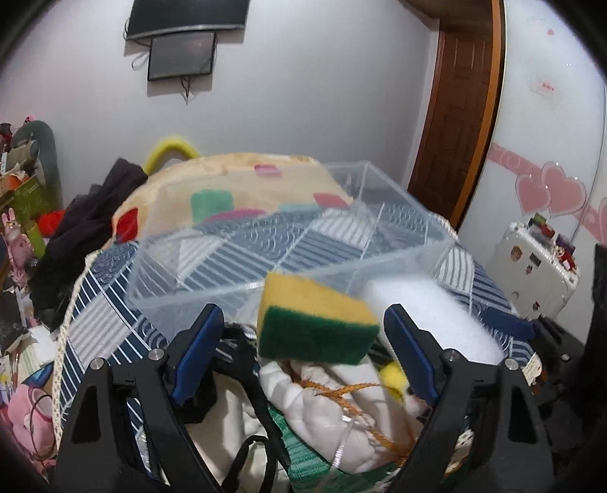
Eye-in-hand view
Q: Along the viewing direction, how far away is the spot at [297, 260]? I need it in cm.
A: 24.9 centimeters
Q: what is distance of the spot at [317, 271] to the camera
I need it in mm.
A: 145 millimeters
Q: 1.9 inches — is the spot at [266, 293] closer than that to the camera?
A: no
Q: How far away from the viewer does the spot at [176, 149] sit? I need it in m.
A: 1.236 meters
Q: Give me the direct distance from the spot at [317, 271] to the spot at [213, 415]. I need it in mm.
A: 107 millimeters
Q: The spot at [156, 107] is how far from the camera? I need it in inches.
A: 40.2 inches
